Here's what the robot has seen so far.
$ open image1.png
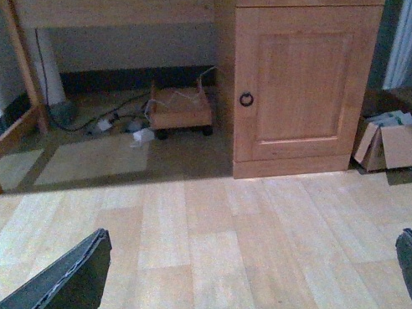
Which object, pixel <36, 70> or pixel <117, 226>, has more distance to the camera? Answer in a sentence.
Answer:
Between pixel <117, 226> and pixel <36, 70>, the one that lies farther from the camera is pixel <36, 70>.
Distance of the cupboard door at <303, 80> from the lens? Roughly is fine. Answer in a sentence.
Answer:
In camera coordinates, the cupboard door at <303, 80> has a depth of 99 cm.
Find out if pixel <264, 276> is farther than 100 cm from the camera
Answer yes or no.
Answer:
no
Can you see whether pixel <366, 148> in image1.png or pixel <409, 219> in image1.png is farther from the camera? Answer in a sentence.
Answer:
Measured from the camera, the farther of pixel <366, 148> in image1.png and pixel <409, 219> in image1.png is pixel <366, 148> in image1.png.
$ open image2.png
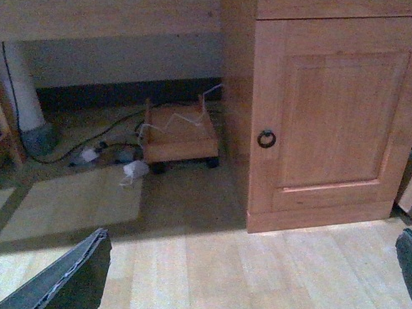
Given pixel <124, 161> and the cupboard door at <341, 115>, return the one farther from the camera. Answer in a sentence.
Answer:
Between pixel <124, 161> and the cupboard door at <341, 115>, the greater distance from the camera belongs to pixel <124, 161>.
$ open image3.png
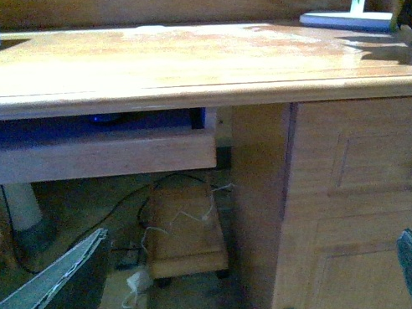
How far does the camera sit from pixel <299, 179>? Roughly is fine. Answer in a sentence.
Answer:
The depth of pixel <299, 179> is 46 cm.
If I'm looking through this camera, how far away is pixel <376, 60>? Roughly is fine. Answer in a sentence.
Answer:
The distance between the lens and pixel <376, 60> is 48 cm.
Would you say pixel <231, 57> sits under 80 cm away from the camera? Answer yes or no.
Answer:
yes
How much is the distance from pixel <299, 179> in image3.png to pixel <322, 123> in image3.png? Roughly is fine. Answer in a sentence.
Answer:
The estimated distance from pixel <322, 123> in image3.png to pixel <299, 179> in image3.png is 9 cm.
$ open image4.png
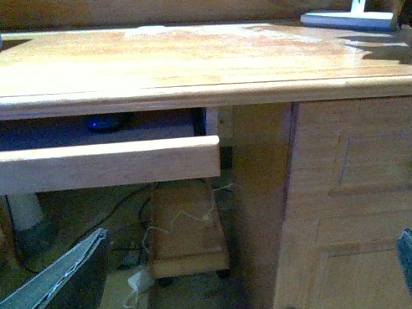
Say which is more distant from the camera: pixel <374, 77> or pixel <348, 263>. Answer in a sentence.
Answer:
Of pixel <374, 77> and pixel <348, 263>, the more distant from the viewpoint is pixel <348, 263>.
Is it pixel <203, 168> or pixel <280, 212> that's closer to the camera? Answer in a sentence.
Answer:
For pixel <203, 168> versus pixel <280, 212>, closer to the camera is pixel <203, 168>.
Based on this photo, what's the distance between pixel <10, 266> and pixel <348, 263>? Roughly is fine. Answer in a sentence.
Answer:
From pixel <10, 266> to pixel <348, 263> it is 124 cm.
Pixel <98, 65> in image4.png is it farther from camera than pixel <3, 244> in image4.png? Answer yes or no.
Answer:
no
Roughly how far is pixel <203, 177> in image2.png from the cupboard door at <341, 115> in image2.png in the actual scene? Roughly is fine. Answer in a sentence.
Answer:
From pixel <203, 177> in image2.png to the cupboard door at <341, 115> in image2.png it is 52 cm.
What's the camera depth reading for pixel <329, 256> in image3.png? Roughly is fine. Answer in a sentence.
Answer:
Along the camera's viewing axis, pixel <329, 256> in image3.png is 56 cm out.
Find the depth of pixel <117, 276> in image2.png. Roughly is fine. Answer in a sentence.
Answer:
In camera coordinates, pixel <117, 276> in image2.png has a depth of 78 cm.
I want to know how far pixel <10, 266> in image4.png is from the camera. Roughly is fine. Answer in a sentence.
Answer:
The photo places pixel <10, 266> in image4.png at a depth of 128 cm.
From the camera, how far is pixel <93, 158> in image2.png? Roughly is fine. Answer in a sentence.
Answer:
From the lens, pixel <93, 158> in image2.png is about 128 cm away.
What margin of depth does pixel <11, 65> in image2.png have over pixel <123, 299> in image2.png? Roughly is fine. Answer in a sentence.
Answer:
The additional distance from the camera to pixel <11, 65> in image2.png, beyond pixel <123, 299> in image2.png, is 50 cm.
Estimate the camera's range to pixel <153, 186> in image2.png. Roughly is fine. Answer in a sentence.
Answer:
The camera's distance to pixel <153, 186> in image2.png comes out to 109 cm.
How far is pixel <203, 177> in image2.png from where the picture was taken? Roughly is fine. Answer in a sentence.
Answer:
From the lens, pixel <203, 177> in image2.png is about 112 cm away.
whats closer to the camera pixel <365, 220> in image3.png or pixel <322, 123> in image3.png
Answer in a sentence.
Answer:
Comparing how far pixel <365, 220> in image3.png and pixel <322, 123> in image3.png are from the camera, the nearer is pixel <322, 123> in image3.png.
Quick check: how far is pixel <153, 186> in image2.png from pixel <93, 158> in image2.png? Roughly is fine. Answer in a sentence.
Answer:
A straight line from pixel <153, 186> in image2.png to pixel <93, 158> in image2.png would be 32 cm long.
